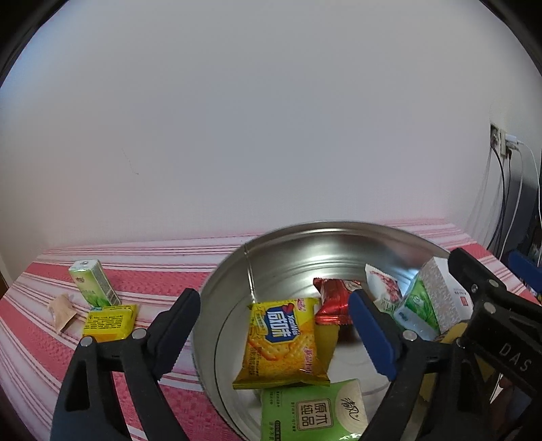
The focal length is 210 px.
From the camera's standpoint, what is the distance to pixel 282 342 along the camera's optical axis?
135 mm

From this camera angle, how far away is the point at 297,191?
375mm

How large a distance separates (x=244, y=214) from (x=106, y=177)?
30.8 centimetres

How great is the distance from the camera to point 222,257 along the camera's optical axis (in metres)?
0.33

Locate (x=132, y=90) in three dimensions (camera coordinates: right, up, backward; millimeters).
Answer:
(-253, 253, -252)

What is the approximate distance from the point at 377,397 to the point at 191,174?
1.319ft

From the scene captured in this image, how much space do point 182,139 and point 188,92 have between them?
0.278 feet

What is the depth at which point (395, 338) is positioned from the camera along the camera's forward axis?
64 millimetres

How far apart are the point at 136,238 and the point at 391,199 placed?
22.05 inches

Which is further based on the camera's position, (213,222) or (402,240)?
(213,222)

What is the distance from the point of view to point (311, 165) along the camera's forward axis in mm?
352

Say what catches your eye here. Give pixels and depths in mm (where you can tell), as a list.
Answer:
- round metal tin (339, 225): 264 mm
- brown sachet (61, 310)
- yellow cracker packet (285, 339): 137 mm
- red packet (334, 302): 179 mm
- green tissue pack (315, 410)
- green carton (93, 283)

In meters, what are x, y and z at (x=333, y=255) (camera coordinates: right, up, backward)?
(0.079, -0.033, -0.266)

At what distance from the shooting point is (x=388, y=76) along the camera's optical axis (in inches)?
10.54

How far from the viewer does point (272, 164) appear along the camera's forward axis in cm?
34.8

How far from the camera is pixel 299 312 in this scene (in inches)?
6.26

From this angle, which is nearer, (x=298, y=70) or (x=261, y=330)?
(x=261, y=330)

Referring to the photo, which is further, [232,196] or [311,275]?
[232,196]
